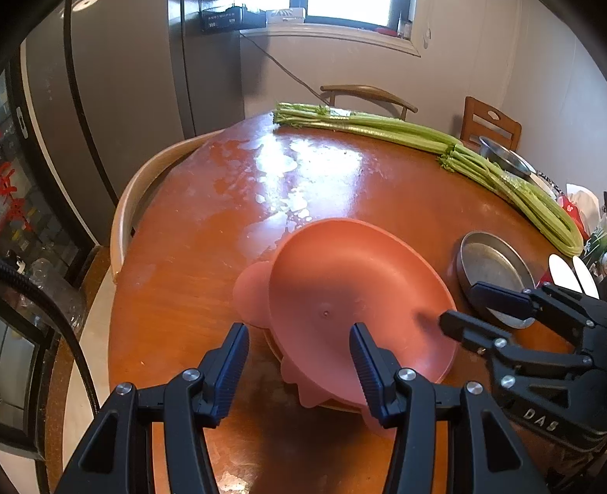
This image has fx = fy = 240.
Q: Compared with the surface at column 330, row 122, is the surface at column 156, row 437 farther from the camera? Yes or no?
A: No
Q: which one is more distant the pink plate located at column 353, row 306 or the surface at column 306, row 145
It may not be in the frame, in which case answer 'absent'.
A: The surface at column 306, row 145
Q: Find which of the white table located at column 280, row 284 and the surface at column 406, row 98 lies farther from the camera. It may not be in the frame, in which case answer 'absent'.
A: absent
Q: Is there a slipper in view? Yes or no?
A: No
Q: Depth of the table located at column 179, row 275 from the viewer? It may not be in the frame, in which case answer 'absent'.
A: 8.2 inches
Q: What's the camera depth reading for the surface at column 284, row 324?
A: 5.9 inches
